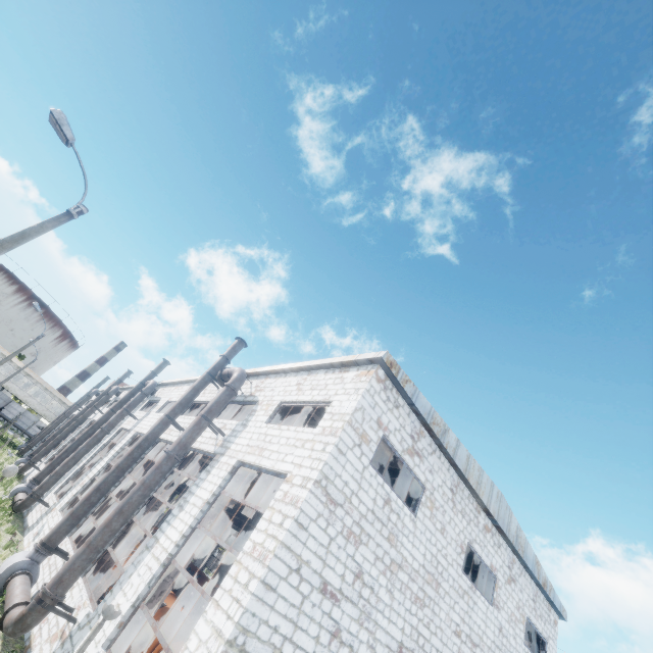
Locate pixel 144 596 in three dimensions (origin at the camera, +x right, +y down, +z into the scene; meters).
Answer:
(-4.82, 7.14, 8.64)

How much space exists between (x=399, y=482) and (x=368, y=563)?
9.06 metres

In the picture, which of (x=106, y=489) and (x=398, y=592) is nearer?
(x=398, y=592)

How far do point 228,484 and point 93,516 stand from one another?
30.8ft

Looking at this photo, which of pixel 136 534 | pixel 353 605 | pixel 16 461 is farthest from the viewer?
pixel 16 461

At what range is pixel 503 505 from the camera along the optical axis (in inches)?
558

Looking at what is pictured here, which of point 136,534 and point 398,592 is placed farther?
point 136,534

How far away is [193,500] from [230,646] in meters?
5.10

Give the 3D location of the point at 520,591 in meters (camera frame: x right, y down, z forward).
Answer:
(8.70, 11.85, 14.62)

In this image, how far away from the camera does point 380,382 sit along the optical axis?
34.1 ft

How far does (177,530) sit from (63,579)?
3.17 m

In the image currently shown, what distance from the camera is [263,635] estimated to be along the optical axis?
664 centimetres

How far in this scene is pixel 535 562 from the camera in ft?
50.6

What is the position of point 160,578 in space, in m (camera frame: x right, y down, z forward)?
(-4.52, 6.86, 8.91)

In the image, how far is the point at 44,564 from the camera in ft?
43.9

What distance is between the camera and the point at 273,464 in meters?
9.57

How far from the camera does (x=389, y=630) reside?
29.4 ft

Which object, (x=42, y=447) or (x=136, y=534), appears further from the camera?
(x=42, y=447)

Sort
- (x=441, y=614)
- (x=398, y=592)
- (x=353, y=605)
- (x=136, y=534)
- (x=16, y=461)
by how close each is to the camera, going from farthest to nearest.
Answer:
(x=16, y=461) → (x=136, y=534) → (x=441, y=614) → (x=398, y=592) → (x=353, y=605)

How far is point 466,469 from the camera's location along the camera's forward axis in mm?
12562

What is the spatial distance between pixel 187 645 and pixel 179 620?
6395mm

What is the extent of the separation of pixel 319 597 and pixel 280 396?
6.51m

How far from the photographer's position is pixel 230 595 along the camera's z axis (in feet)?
22.6
